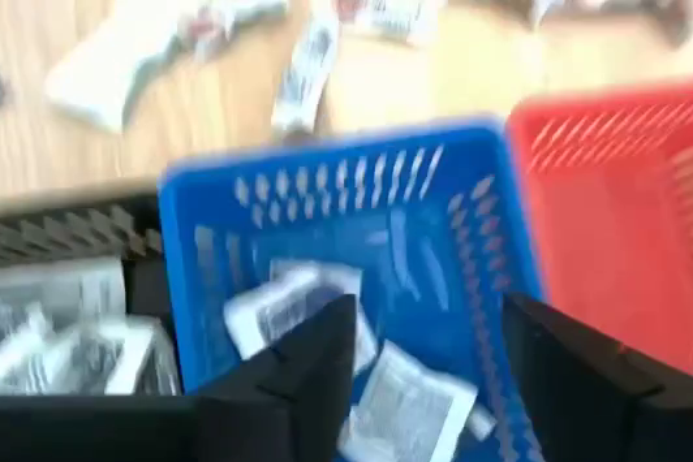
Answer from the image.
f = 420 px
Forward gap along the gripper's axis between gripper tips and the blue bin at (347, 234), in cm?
about 7.7 cm
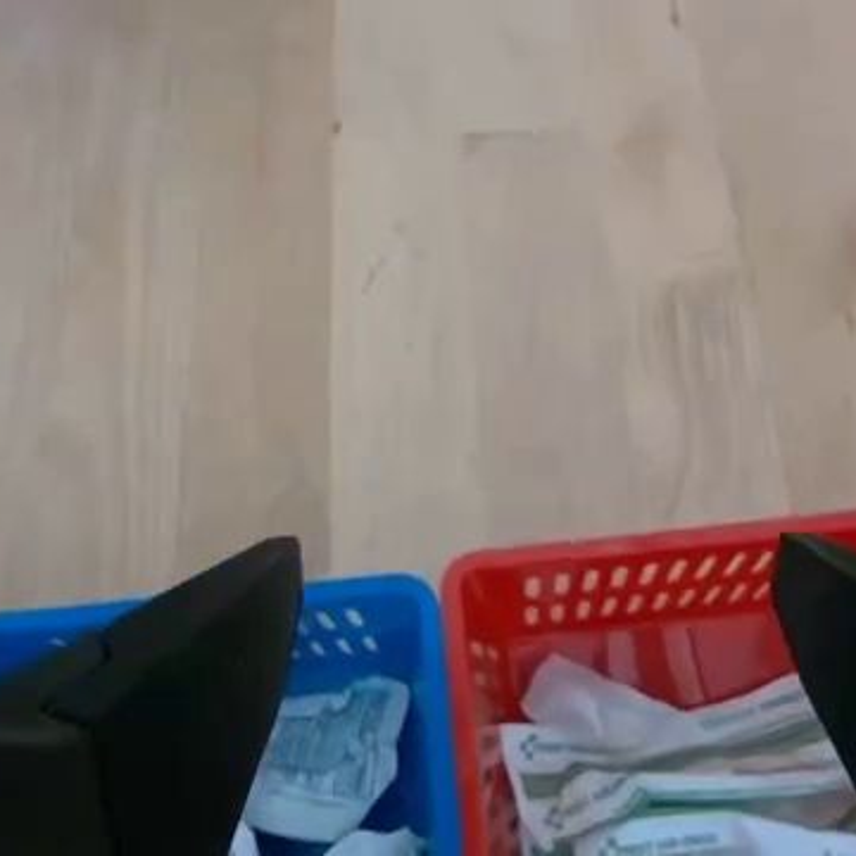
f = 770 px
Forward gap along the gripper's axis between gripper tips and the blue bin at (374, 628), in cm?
about 6.7 cm
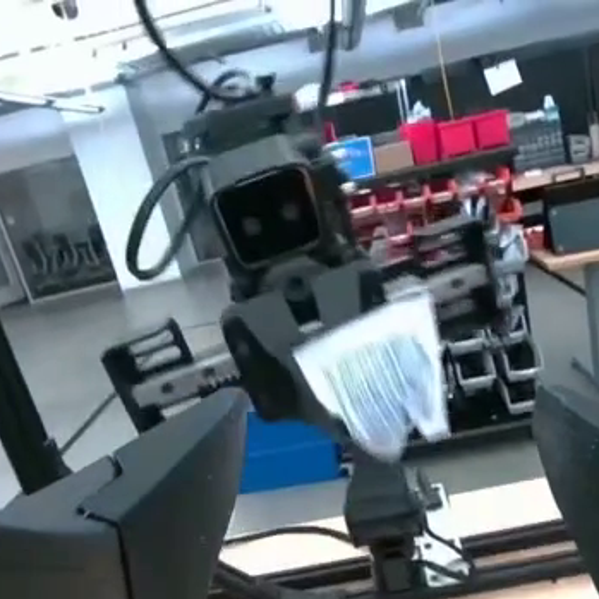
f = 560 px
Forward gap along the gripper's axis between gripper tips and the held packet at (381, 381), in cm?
about 7.2 cm
